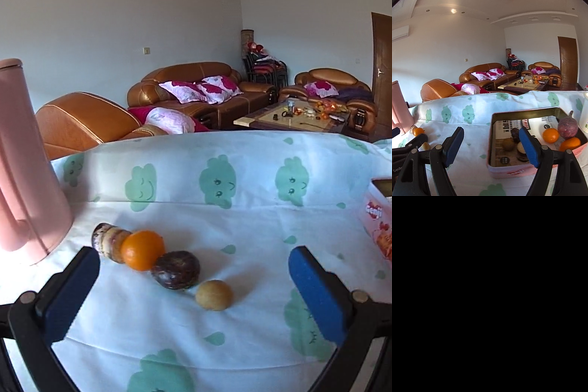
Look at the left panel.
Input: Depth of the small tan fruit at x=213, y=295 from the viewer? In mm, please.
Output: About 147 mm
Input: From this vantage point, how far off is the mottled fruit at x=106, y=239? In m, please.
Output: About 0.189 m
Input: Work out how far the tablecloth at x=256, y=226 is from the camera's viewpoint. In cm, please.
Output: About 22.8 cm
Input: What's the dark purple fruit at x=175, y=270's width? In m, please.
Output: About 0.039 m
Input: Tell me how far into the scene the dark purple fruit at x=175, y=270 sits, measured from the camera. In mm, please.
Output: About 165 mm
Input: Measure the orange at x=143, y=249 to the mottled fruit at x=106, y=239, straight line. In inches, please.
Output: About 1.5 in
